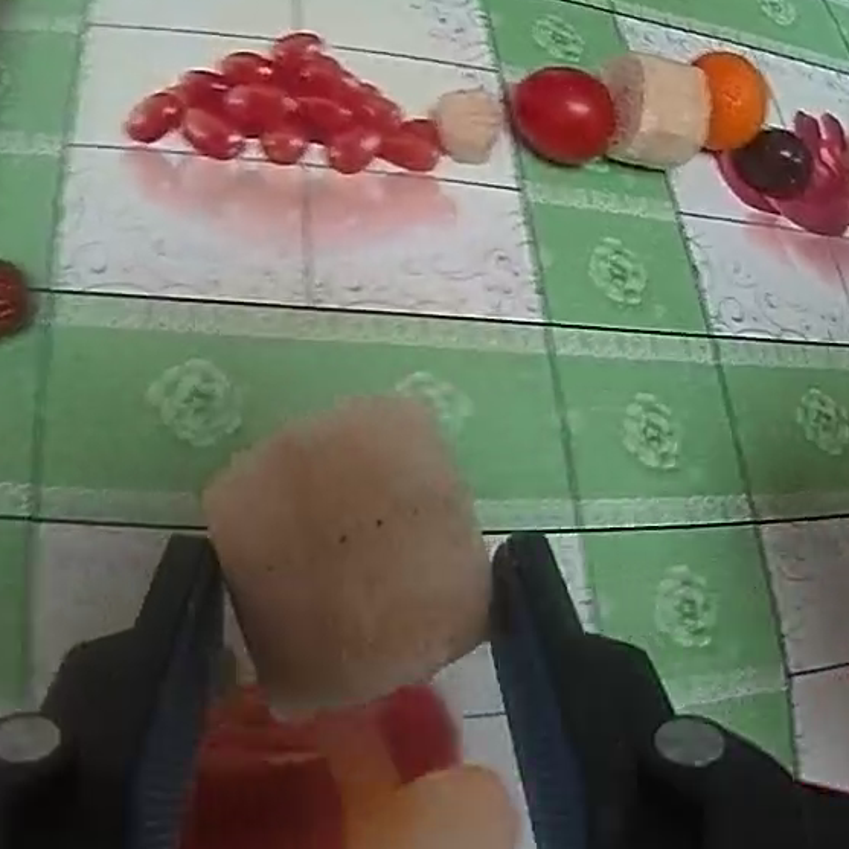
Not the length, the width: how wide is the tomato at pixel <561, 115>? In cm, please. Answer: 3.2 centimetres
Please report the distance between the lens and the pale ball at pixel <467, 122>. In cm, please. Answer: 27.3 centimetres
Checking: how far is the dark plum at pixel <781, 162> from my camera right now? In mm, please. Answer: 298 millimetres
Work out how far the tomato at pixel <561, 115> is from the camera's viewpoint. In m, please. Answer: 0.272 metres
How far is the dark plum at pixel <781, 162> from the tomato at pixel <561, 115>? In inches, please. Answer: 3.6 inches
